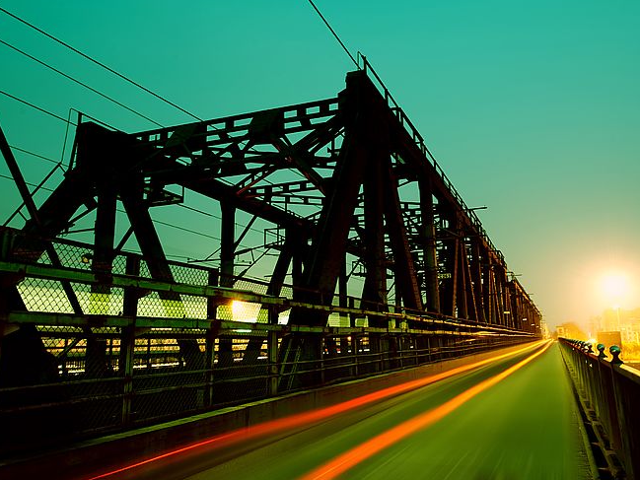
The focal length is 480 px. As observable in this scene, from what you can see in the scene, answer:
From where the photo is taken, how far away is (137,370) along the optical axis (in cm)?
814

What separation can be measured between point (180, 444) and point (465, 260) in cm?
2588

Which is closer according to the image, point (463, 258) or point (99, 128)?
point (99, 128)

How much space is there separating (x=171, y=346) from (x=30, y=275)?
3193mm

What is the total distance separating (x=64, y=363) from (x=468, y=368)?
1926 centimetres

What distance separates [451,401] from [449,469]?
5744mm

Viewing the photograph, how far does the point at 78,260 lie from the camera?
5.11 metres

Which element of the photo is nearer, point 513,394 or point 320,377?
point 320,377

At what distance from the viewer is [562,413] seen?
8.41 metres

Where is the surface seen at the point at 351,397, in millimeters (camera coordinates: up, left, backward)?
(-3241, -666, -9957)

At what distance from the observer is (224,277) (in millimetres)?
7368

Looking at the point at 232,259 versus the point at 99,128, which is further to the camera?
the point at 232,259

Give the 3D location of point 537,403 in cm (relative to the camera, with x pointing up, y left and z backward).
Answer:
(-337, -450, -975)

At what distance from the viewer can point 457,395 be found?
11.4 metres

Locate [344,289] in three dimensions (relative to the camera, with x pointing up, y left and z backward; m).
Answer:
(-3.49, -1.80, -34.20)

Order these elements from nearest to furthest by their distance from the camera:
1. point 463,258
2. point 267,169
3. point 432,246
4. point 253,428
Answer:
point 253,428, point 267,169, point 432,246, point 463,258

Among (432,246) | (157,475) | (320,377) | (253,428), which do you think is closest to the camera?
(157,475)

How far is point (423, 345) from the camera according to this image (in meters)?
18.0

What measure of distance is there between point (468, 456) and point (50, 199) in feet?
44.4

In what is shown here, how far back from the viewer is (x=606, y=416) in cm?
575

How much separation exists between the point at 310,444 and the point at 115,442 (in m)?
2.62

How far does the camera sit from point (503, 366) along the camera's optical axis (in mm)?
22981

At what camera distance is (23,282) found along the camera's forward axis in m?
4.67
